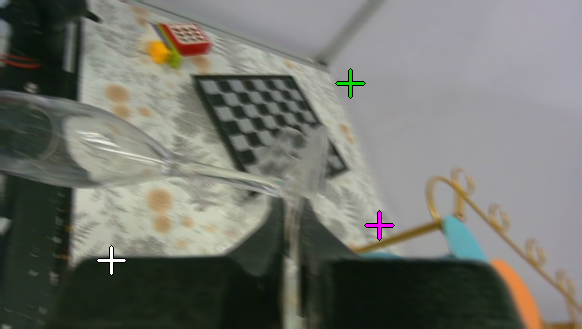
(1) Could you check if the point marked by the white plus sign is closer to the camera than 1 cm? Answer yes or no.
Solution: no
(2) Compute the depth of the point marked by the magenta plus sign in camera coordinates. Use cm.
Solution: The camera is 78.0 cm from the point marked by the magenta plus sign.
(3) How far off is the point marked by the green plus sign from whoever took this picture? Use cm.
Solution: That's 98.4 cm.
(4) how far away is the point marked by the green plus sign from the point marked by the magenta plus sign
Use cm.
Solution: It comes to 47.9 cm.
